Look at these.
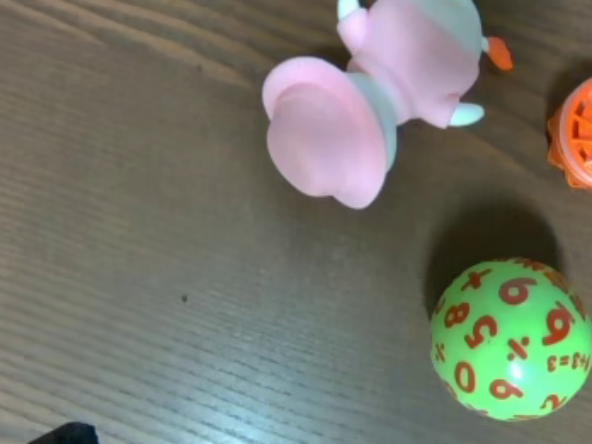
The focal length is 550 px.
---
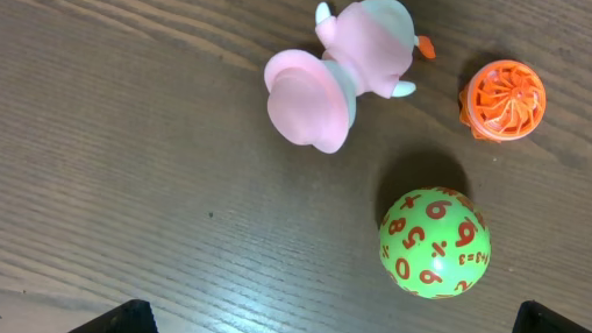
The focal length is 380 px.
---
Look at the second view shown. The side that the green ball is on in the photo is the right.
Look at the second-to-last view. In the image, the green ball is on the right.
